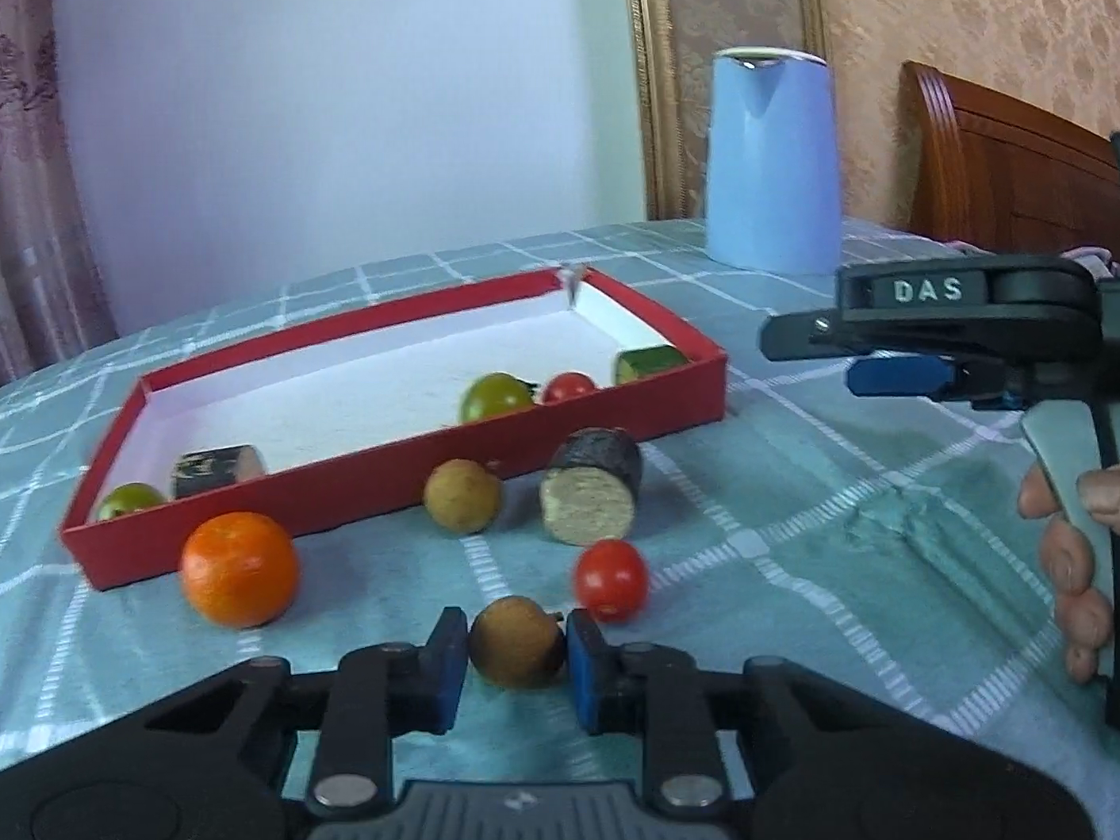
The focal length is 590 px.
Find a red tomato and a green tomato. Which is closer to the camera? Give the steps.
Red tomato: at (610, 579), depth ≈ 16.9 cm
Green tomato: at (493, 396), depth ≈ 25.8 cm
Depths: 16.9 < 25.8
Closer: red tomato
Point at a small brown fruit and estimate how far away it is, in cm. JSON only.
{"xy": [515, 640], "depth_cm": 13.8}
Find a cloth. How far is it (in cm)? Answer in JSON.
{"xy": [775, 492], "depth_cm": 22.4}
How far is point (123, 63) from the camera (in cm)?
79.1
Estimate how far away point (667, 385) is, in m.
0.25
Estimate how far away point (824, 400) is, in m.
0.28
